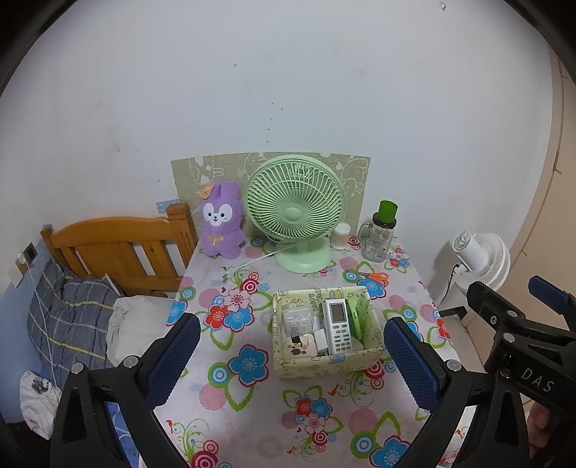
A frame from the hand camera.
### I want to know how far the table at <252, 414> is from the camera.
About 32.6 cm

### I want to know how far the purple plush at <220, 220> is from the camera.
About 59.7 cm

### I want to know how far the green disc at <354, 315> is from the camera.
About 40.4 cm

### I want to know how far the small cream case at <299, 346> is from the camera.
About 42.5 cm

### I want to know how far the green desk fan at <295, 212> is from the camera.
About 44.7 cm

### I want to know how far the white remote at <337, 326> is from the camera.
About 39.9 cm

